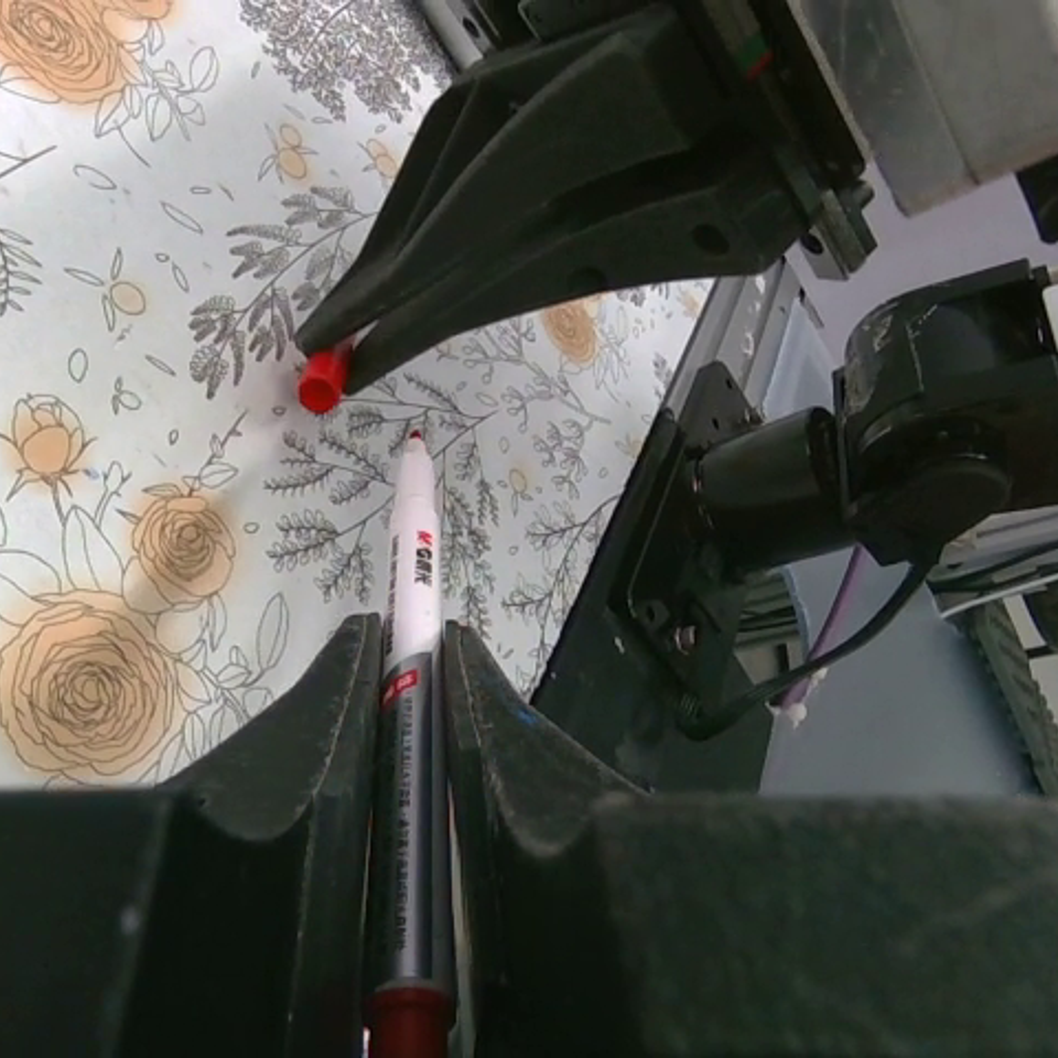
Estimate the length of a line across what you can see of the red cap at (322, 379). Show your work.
Actual size ~ 1.8 cm
Edge pixels: (314, 413), (331, 347)
Size in pixels = sqrt((331 - 314)**2 + (413 - 347)**2) = 68 px
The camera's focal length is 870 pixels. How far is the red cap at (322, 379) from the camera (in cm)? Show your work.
Distance = focal length * actual size / size in pixels = 870 * 1.8 / 68 = 23.0 cm
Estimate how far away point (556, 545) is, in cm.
31.5
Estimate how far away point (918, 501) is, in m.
0.307
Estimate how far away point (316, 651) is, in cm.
22.5
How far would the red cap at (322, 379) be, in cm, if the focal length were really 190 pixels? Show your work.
Distance = focal length * actual size / size in pixels = 190 * 1.8 / 68 = 5.0 cm
